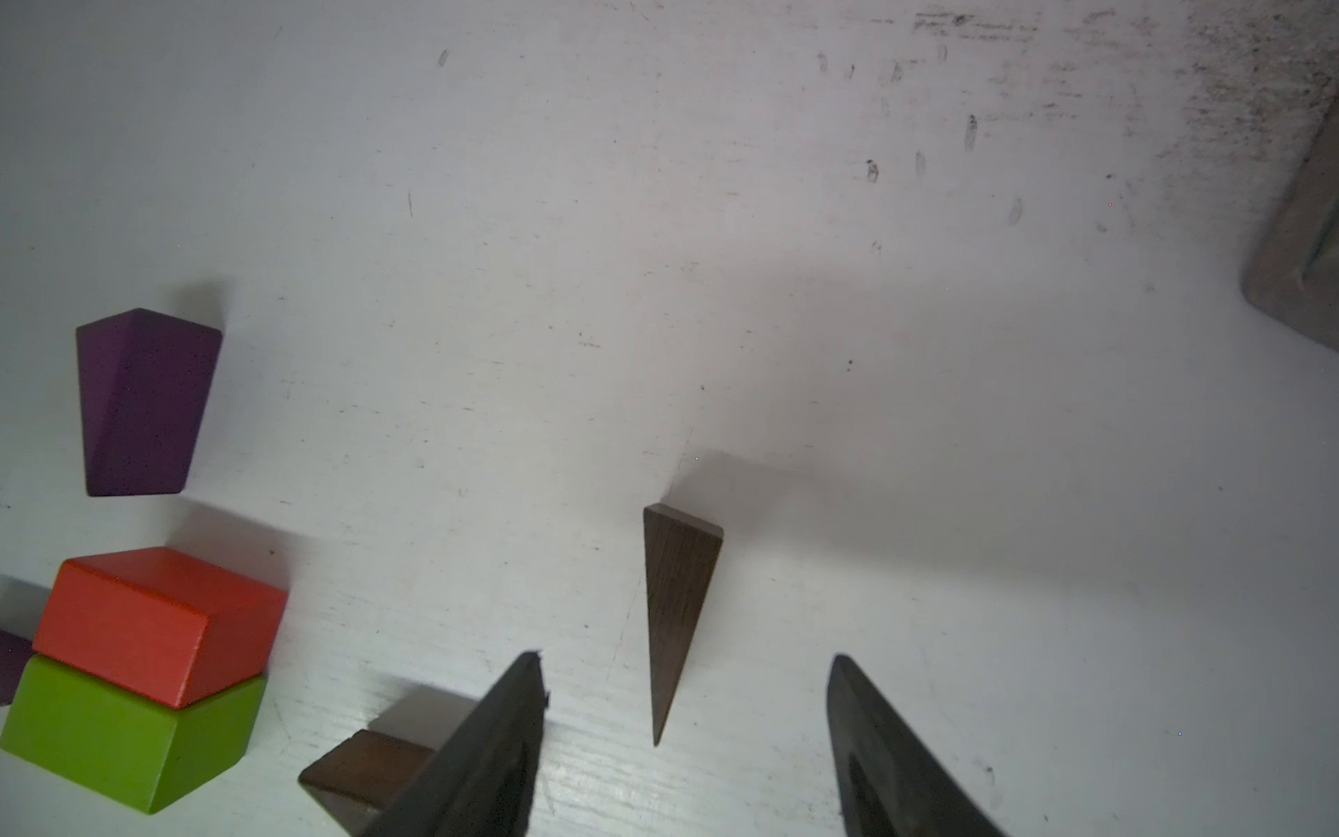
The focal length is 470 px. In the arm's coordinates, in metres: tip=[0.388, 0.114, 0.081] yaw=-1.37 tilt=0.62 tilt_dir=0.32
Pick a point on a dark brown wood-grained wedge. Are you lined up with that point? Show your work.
Dark brown wood-grained wedge: at (685, 538)
Spot straight below the gripper: (689, 618)
Error right in the image ≈ -0.001 m
Error up in the image ≈ 0.023 m
Image right, in the arm's axes = (cos(yaw), sin(yaw)) = (cos(-1.37), sin(-1.37)) = (0.199, -0.980)
Image up, in the arm's axes = (-sin(yaw), cos(yaw)) = (0.980, 0.199)
Move = error right × image right + error up × image up = -0.001 × (0.199, -0.980) + 0.023 × (0.980, 0.199) = (0.022, 0.006) m
New position = tip + move = (0.388, 0.114) + (0.022, 0.006) = (0.410, 0.120) m
Distance to move = √(0.022² + 0.006²) = 0.023 m
Lined up (within 0.02 m)? 0.023 ≥ 0.02, so no
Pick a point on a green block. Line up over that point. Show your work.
Green block: at (141, 751)
Spot straight below the gripper: (689, 618)
Error right in the image ≈ -0.176 m
Error up in the image ≈ -0.043 m
Image right, in the arm's axes = (cos(yaw), sin(yaw)) = (cos(-1.37), sin(-1.37)) = (0.199, -0.980)
Image up, in the arm's axes = (-sin(yaw), cos(yaw)) = (0.980, 0.199)
Move = error right × image right + error up × image up = -0.176 × (0.199, -0.980) + (-0.043) × (0.980, 0.199) = (-0.077, 0.164) m
New position = tip + move = (0.388, 0.114) + (-0.077, 0.164) = (0.311, 0.278) m
Distance to move = √((-0.077)² + 0.164²) = 0.181 m
Lined up already (within 0.02 m)? 0.181 ≥ 0.02, so no
